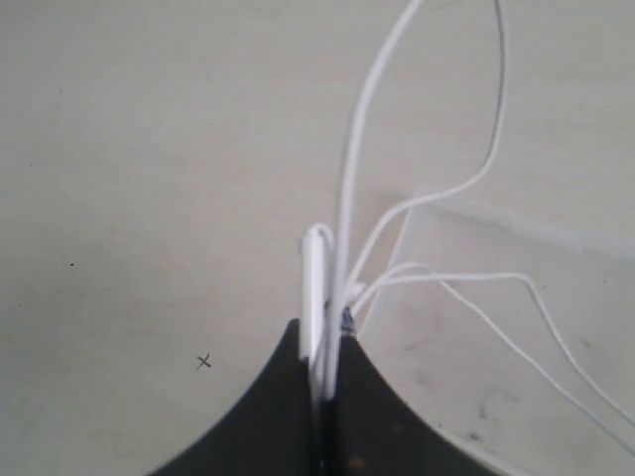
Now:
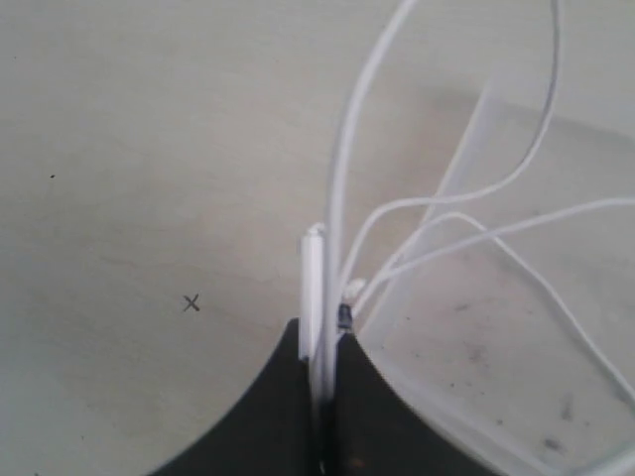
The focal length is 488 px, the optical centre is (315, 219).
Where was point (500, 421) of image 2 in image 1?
[441, 425]
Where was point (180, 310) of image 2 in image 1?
[194, 368]
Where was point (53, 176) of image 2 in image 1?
[71, 264]
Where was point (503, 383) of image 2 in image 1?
[441, 398]
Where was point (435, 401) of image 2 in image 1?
hidden
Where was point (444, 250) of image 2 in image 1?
[396, 307]
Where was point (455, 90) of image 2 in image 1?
[396, 194]
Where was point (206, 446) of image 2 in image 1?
on the gripper
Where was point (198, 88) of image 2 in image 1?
[201, 191]
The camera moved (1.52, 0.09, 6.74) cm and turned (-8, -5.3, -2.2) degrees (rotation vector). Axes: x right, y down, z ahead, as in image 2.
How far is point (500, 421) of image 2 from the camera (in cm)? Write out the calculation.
Same point in image 1: (441, 425)
Lens distortion: small
Without the rotation = (441, 425) rotated by (8, 5.3, 2.2) degrees = (476, 358)
Parallax in y = 358 - 421 = -63 px
Pixels from centre = 358 - 219 = 139 px
Depth = (focal length · move down - pixels from centre · move ahead) / parallax = (488 · 0.09 - 139 · 6.74) / (-63) = (43.92 - 936.86) / (-63) = -892.94 / (-63) = 14.2 cm
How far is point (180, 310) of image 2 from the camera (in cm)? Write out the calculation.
Same point in image 1: (194, 368)
Lens distortion: small
Without the rotation = (194, 368) rotated by (8, 5.3, 2.2) degrees = (240, 290)
Parallax in x = 240 - 180 = 60 px
Pixels from centre = 240 - 315 = -75 px
Depth = (focal length · move right - pixels from centre · move ahead) / parallax = (488 · 1.52 - (-75) · 6.74) / 60 = (741.76 - (-505.5)) / 60 = 1247.26 / 60 = 20.8 cm
